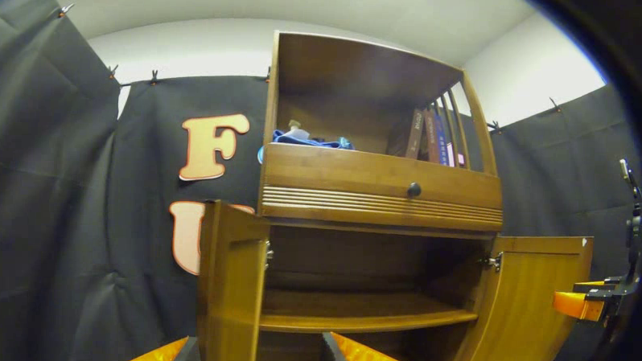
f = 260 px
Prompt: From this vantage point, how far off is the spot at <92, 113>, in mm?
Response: 696 mm

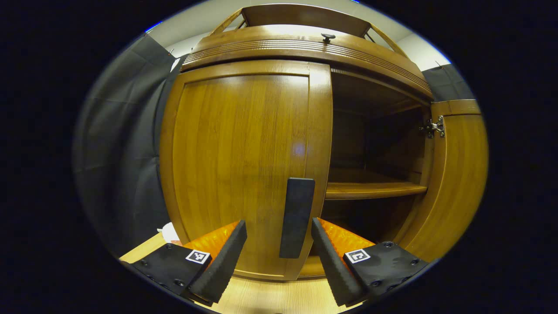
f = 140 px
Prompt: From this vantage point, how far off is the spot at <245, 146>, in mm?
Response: 186 mm

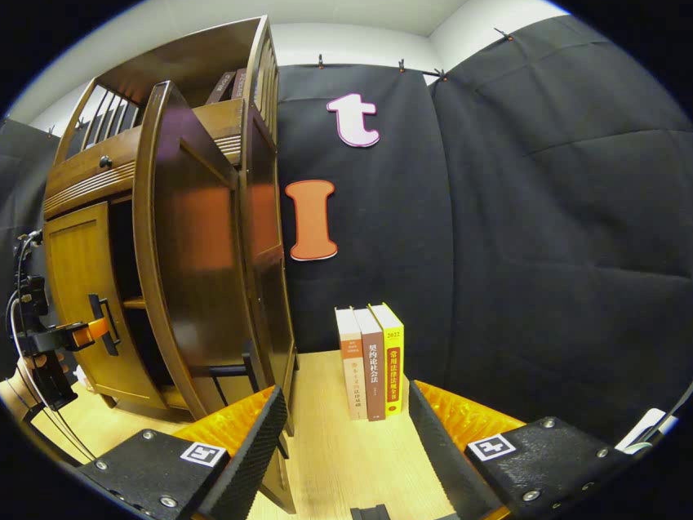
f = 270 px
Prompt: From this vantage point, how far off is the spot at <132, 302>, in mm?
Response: 371 mm

